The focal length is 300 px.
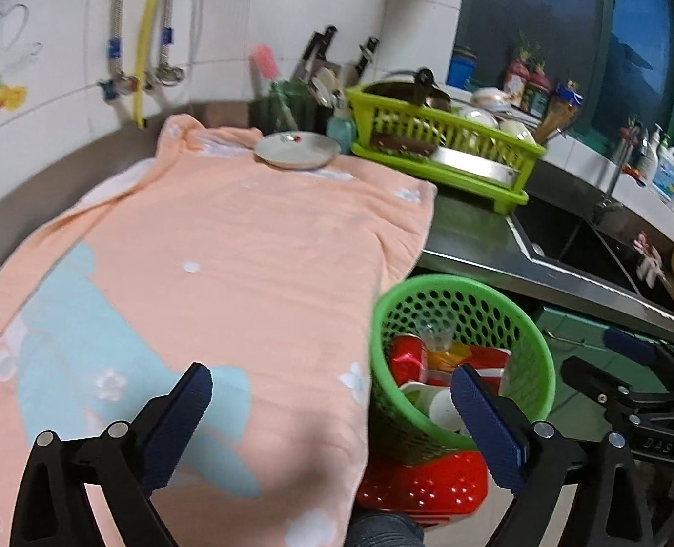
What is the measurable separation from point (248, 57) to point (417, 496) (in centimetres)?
95.9

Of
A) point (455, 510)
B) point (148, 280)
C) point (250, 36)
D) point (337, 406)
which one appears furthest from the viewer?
point (250, 36)

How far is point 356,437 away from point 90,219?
0.491 meters

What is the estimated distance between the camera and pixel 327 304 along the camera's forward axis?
1.023ft

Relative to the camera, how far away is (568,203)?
757mm

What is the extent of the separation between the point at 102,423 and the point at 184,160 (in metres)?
0.571

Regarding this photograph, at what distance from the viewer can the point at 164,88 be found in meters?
0.515

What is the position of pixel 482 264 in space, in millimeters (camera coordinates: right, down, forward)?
(225, -14, 428)

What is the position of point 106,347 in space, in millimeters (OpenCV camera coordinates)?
(-226, 71, 226)

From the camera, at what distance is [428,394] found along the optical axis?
0.299m

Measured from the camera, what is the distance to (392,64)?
0.679 metres

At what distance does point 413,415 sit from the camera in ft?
0.867

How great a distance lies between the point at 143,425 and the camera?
66 millimetres

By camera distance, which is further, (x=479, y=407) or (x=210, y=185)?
(x=210, y=185)

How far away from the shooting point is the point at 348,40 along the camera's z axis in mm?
653

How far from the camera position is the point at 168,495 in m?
0.146

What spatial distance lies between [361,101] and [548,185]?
0.664 metres

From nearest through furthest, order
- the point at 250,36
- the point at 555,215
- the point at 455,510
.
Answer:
the point at 455,510
the point at 250,36
the point at 555,215

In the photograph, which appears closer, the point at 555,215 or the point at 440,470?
the point at 440,470

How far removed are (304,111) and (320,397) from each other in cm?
68.8

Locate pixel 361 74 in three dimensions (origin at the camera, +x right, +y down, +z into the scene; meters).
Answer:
(0.072, -0.557, 0.708)

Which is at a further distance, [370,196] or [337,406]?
[370,196]

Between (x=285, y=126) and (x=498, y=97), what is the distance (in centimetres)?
54.0
